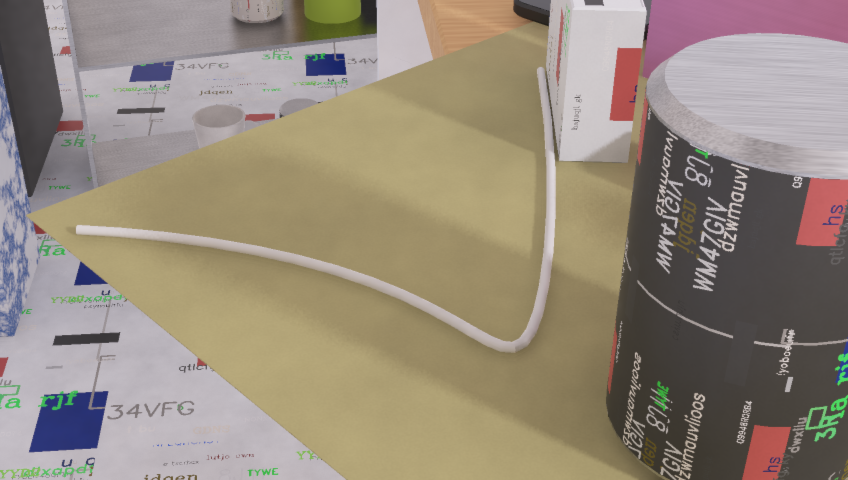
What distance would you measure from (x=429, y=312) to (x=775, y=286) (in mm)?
139

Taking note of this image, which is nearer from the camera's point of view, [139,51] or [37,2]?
[139,51]

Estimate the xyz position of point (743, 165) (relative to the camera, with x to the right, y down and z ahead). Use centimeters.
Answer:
(7.2, -1.7, 25.3)

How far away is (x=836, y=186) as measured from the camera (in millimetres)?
249

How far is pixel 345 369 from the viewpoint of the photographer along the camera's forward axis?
355 mm

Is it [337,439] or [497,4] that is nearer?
[337,439]

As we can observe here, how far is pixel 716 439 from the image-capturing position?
294 millimetres

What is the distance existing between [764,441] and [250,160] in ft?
0.829

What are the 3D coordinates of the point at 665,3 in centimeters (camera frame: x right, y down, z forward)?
(11.0, -10.8, 51.5)

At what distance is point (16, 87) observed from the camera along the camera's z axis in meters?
1.684

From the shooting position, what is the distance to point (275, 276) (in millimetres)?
397

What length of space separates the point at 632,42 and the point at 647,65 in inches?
3.95

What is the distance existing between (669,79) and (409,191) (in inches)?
7.20

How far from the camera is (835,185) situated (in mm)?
248

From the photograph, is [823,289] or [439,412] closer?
[823,289]

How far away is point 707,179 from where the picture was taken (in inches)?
10.26

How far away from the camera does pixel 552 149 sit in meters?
0.471

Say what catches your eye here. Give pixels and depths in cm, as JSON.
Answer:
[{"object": "box", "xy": [594, 76], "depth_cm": 44.7}]
